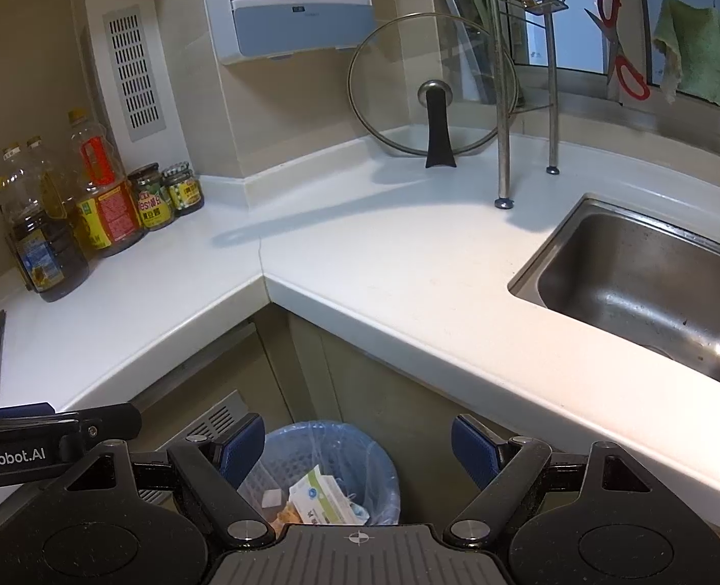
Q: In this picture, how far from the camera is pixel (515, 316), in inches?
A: 12.4
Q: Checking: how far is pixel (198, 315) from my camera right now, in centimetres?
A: 38.3
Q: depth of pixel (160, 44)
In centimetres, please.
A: 58.3
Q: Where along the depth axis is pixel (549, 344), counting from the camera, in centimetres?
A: 27.8
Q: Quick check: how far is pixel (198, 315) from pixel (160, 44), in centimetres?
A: 62.5
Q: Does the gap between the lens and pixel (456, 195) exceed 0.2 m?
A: yep
